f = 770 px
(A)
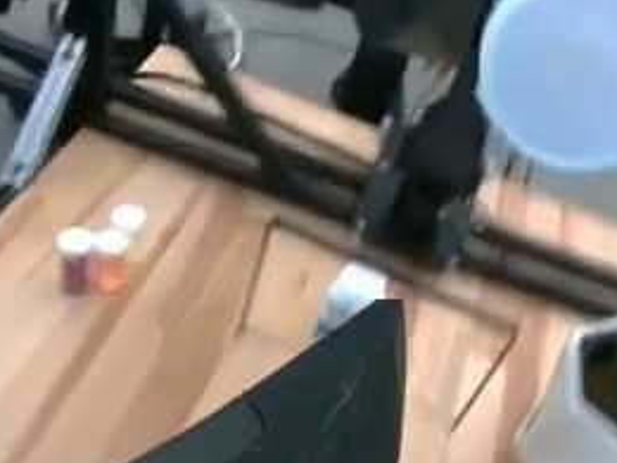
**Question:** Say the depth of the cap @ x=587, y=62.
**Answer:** 93 mm

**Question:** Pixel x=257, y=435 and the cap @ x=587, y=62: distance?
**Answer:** 60 mm

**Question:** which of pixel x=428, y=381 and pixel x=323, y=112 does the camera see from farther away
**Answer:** pixel x=323, y=112

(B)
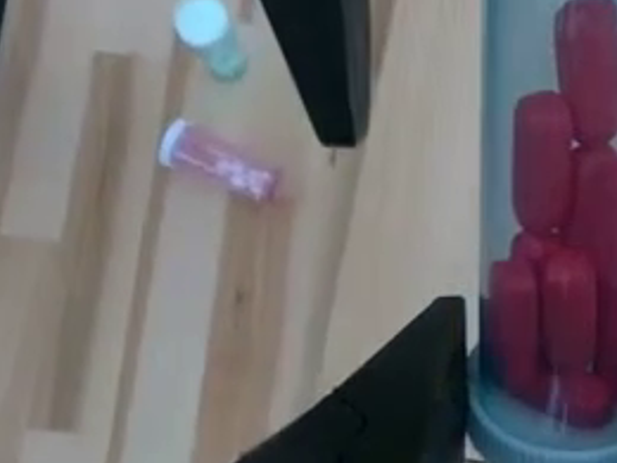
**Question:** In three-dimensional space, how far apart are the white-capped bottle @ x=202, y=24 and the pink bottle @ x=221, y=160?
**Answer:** 79 mm

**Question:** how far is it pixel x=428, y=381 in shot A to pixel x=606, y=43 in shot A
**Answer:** 678 mm

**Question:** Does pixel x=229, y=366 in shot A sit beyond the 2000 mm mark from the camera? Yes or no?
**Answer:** no

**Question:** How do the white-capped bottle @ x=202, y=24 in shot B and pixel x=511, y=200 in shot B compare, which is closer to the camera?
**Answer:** pixel x=511, y=200 in shot B

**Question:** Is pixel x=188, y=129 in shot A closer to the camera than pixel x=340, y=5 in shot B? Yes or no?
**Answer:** no

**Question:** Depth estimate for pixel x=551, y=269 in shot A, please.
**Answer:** 872 mm

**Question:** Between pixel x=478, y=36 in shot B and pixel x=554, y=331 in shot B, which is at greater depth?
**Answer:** pixel x=478, y=36 in shot B

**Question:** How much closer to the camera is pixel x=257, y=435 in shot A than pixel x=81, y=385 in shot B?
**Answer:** 382 mm

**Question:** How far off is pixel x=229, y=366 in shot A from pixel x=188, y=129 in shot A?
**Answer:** 301 mm

